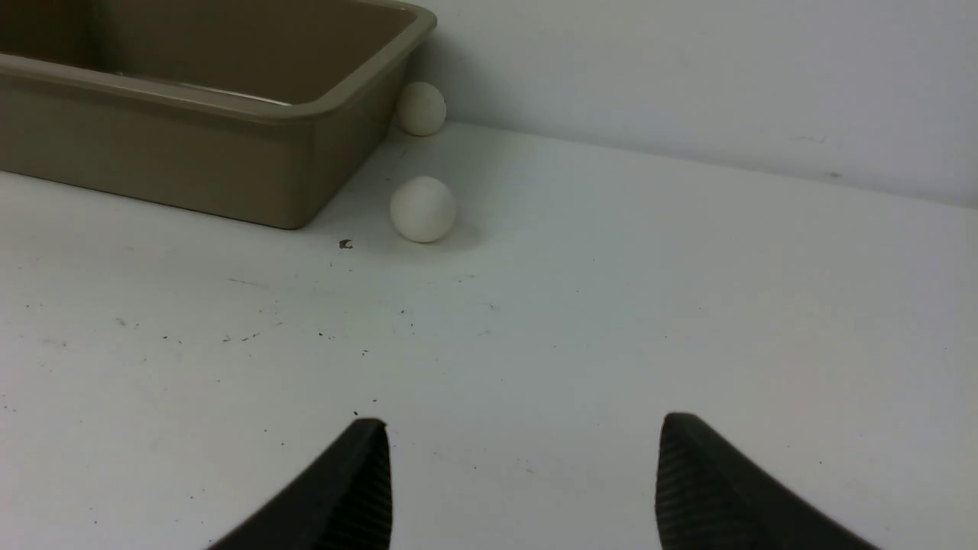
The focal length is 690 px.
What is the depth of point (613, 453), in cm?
31.3
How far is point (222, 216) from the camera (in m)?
0.431
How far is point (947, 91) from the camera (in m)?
0.517
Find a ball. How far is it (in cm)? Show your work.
Position in the image: (422, 201)
Opposite edges: (422, 176), (422, 242)
Apparent size = 242 - 176 = 66 px
Real size ≈ 3.9 cm
Depth = focal length × real size / apparent size = 690 × 3.9 / 66 = 40.8 cm
